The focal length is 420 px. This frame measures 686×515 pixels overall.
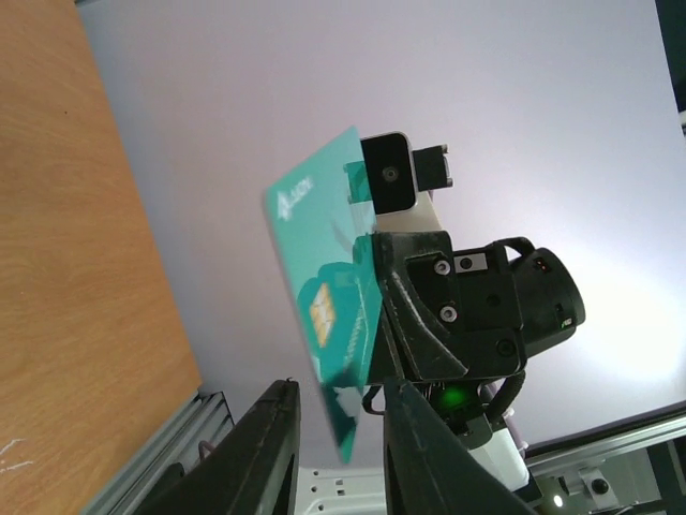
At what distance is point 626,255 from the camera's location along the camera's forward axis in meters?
0.719

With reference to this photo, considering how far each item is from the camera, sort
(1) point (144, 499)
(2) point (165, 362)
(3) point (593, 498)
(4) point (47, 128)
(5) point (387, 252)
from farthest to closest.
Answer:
(3) point (593, 498) → (2) point (165, 362) → (4) point (47, 128) → (1) point (144, 499) → (5) point (387, 252)

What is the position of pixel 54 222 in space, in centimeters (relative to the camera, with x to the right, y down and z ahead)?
(-31.2, -3.5, 45.4)

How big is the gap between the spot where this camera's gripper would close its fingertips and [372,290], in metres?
0.037

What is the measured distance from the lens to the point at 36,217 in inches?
16.97

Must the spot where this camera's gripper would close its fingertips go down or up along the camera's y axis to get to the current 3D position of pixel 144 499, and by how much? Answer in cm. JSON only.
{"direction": "down", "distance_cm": 23.2}

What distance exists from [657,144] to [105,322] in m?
0.890

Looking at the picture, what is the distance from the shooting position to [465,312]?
7.64 inches

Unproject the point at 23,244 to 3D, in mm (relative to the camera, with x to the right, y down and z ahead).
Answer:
(-306, -10, 402)

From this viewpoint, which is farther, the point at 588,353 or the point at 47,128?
the point at 588,353

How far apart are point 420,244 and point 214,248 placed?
2.004 ft

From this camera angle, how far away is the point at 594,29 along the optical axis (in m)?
0.702

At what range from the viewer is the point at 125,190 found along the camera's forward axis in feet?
2.085

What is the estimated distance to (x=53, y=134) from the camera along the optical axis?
0.500 meters

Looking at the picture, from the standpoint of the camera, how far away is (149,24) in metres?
0.710

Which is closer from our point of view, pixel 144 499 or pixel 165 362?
pixel 144 499

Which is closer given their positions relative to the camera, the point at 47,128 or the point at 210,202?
the point at 47,128

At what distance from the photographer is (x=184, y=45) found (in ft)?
2.329

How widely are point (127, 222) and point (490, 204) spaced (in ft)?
1.896

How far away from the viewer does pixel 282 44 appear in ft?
2.316

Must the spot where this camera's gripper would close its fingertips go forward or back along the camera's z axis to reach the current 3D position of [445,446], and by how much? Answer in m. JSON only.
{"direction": "back", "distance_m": 0.032}

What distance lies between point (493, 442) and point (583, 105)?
0.604 m

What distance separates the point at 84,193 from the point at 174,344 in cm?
25.1

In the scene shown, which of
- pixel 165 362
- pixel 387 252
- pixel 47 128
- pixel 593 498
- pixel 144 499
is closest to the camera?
pixel 387 252

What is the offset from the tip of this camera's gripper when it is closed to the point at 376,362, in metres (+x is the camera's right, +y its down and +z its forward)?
(0.014, 0.010, 0.074)

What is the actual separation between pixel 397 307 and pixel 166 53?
74.4 cm

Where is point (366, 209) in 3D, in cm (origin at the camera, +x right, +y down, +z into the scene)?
(0.8, -1.4, 12.9)
